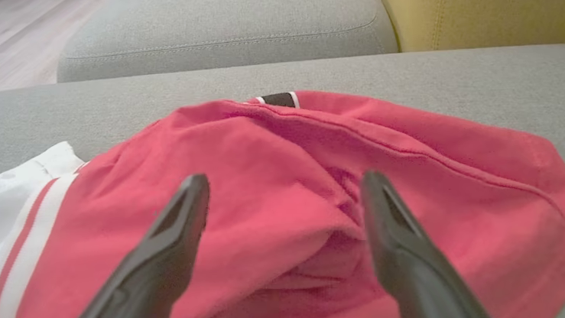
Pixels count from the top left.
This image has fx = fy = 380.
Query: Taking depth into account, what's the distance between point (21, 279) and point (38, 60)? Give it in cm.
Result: 166.1
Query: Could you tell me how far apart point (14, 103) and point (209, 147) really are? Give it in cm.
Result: 35.5
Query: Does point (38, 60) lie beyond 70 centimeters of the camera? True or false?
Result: true
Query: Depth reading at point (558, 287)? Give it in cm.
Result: 16.8
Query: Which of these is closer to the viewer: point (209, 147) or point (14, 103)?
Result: point (209, 147)
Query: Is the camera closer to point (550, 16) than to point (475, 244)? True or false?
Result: false
